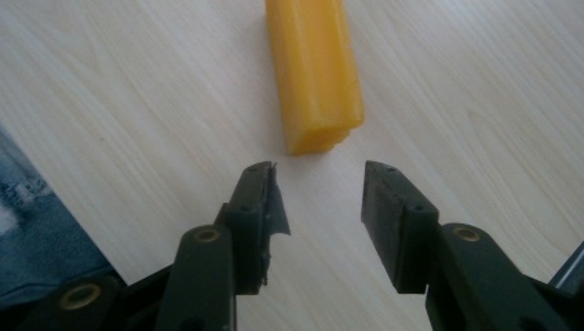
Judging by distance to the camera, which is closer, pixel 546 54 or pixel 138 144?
pixel 138 144

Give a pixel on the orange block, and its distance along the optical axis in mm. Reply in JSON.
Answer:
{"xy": [316, 73], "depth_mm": 144}

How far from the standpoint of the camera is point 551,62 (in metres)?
0.24

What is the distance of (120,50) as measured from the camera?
0.19m

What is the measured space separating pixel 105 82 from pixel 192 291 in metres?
0.18

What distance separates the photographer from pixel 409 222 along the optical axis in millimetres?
73

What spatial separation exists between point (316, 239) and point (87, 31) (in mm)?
200

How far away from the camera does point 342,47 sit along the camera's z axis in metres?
0.15

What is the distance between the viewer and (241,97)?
0.20 meters

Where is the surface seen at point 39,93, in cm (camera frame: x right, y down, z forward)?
(-15.5, -4.4, 18.3)

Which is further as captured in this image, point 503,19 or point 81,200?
point 503,19

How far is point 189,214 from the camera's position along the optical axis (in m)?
0.19

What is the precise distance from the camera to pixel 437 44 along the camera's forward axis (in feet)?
0.75

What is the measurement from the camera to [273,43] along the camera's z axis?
19.0 centimetres

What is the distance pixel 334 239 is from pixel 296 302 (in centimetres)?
4.6

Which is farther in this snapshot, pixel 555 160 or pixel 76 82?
pixel 555 160

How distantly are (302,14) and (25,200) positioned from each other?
214 millimetres

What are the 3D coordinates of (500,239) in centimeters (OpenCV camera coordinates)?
(15.1, 5.4, 21.5)
